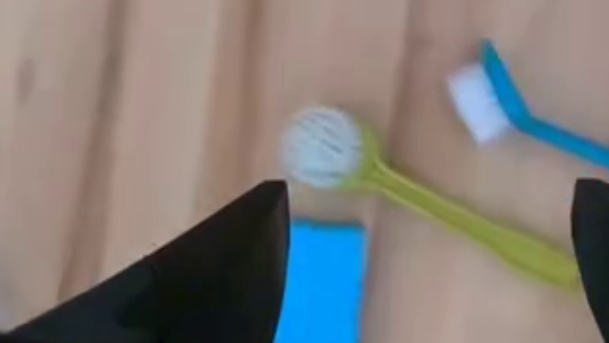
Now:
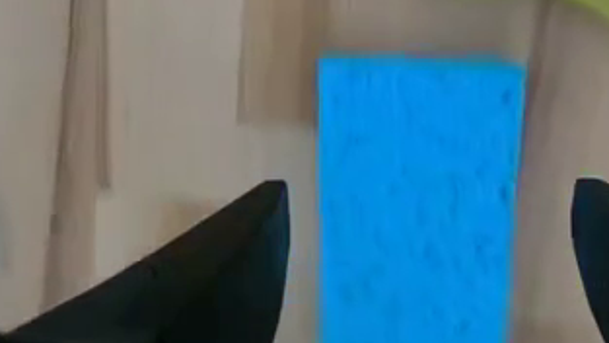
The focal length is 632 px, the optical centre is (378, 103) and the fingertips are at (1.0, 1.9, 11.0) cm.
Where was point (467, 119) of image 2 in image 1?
[333, 267]
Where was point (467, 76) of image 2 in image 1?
[331, 240]
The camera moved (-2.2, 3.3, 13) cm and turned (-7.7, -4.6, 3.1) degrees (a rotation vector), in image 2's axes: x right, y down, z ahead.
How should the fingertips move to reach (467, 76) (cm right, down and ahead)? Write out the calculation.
Same point in image 1: (331, 240)
Lens distortion: small
With the camera's turn undone = (331, 240) rotated by (7.7, 4.6, -3.1) degrees = (387, 154)
Shift in x = 387 - 467 = -80 px
Pixels from centre = 387 - 378 = 9 px
Depth = (focal length · move right - pixels from centre · move ahead) / shift = (632 · (-2.2) - 9 · 13) / (-80) = (-1390.4 - 117) / (-80) = -1507.4 / (-80) = 18.8 cm
Right of the camera = (x - centre x) · depth / focal length = (467 - 378) · 18.8 / 632 = 2.6 cm
Down from the camera = (y - centre y) · depth / focal length = (76 - 103) · 18.8 / 632 = -0.8 cm
Offset = (right, down, depth) - fingertips = (2.6, -0.8, 18.8) - (1.0, 1.9, 11.0) = (1.6, -2.7, 7.8) cm
Between the fingers? no
